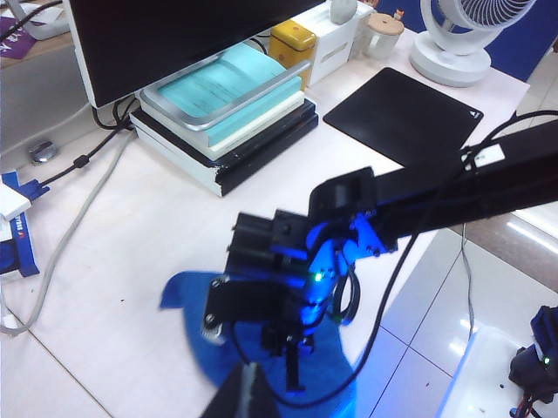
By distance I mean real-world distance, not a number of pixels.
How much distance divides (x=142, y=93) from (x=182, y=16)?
0.179m

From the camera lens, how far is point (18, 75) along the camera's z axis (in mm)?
566

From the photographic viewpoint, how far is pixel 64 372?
46.8 cm

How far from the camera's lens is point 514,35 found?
55.85 inches

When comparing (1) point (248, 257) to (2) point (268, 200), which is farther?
(2) point (268, 200)

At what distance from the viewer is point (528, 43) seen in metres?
1.410

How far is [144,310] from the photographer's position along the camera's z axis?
0.529 meters

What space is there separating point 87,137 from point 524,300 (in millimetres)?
1627

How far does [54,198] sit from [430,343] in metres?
1.261

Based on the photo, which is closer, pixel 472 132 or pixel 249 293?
pixel 249 293

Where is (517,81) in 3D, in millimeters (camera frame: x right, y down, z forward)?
(627, -350, 1080)

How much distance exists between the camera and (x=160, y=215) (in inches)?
24.83

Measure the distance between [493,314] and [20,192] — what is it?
5.087ft

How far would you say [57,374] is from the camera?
464mm

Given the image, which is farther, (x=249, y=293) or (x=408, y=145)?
(x=408, y=145)

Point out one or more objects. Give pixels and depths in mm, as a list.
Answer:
- rag (185, 295): 536 mm
- fan (462, 36): 954 mm

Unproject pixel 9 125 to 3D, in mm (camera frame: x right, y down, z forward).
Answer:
(-417, -127, 597)

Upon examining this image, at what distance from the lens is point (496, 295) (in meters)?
1.565
